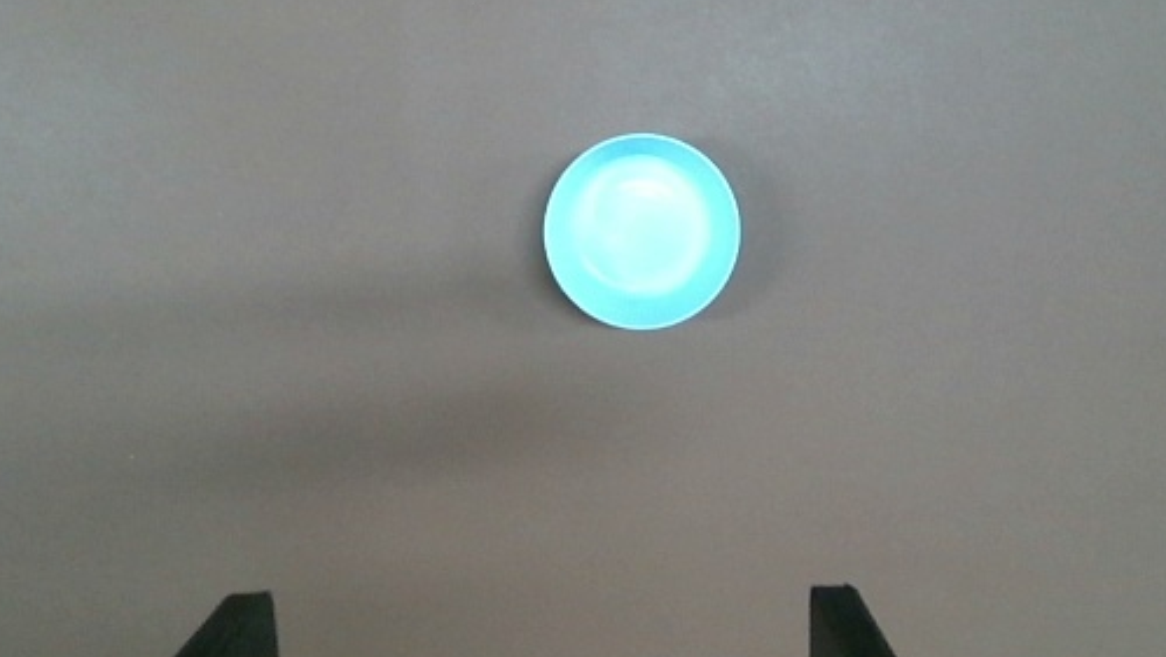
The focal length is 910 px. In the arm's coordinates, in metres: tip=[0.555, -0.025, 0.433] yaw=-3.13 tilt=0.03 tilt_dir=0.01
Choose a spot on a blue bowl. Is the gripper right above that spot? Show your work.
Blue bowl: at (641, 211)
Where the gripper would land: (604, 289)
Gap right in the picture: about 0.025 m
Gap up in the picture: about 0.050 m
Picture right, in the arm's axes = (cos(yaw), sin(yaw)) = (cos(-3.13), sin(-3.13)) = (-1.000, -0.012)
Picture up, in the arm's axes = (-sin(yaw), cos(yaw)) = (0.012, -1.000)
Move = gap right * picture right + gap up * picture up = 0.025 * (-1.000, -0.012) + 0.050 * (0.012, -1.000) = (-0.024, -0.050) m
Goal = tip + move = (0.555, -0.025) + (-0.024, -0.050) = (0.531, -0.075) m
Length of the move = sqrt((-0.024)^2 + (-0.050)^2) = 0.055 m
Lined up (within 0.02 m)? 0.055 >= 0.02, so no
